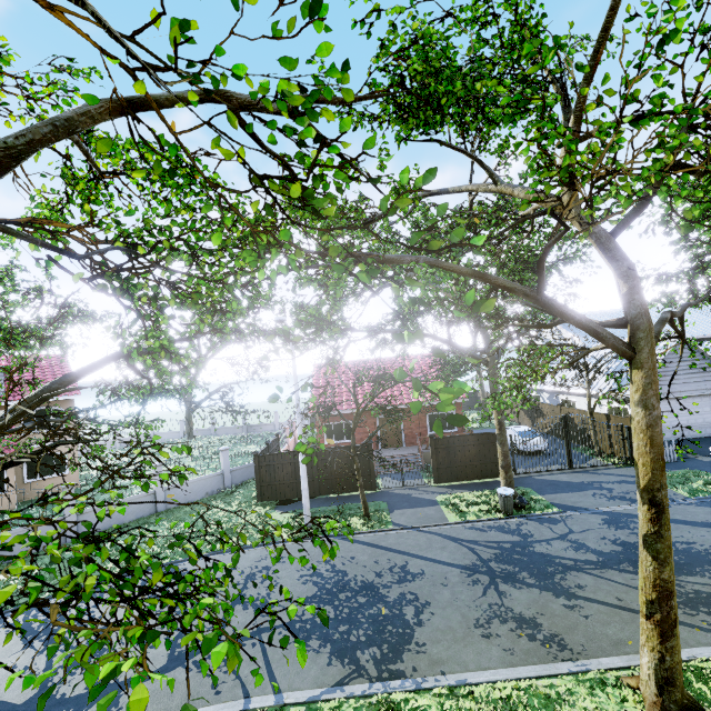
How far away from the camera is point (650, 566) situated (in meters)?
6.29

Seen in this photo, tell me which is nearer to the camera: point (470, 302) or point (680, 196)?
point (470, 302)

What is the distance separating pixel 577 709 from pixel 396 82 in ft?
39.8

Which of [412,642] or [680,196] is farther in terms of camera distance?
[412,642]

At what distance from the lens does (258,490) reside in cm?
1823

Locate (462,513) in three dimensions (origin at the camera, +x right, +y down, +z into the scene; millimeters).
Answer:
(4538, 6701, 15047)

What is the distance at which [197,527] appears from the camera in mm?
16156

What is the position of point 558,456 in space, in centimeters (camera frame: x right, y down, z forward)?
(1211, 601, 2123)

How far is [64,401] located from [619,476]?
33.5m

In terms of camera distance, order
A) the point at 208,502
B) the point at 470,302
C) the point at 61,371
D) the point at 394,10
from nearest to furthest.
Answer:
the point at 470,302 < the point at 394,10 < the point at 208,502 < the point at 61,371

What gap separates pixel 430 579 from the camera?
35.2 feet

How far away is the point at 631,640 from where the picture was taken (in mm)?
7871

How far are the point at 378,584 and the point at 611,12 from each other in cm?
1422

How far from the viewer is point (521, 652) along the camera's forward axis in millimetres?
7824

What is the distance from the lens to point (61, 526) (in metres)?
3.22

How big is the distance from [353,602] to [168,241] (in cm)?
1022

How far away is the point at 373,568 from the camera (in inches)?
458

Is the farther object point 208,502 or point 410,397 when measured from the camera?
point 410,397

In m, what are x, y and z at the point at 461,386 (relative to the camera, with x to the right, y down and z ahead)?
(0.61, 0.18, 2.04)

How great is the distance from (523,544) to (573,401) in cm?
1798

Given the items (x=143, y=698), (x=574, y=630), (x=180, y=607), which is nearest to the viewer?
(x=143, y=698)

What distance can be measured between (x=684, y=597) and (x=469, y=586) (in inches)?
206

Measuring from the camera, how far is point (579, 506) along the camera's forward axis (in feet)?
48.4
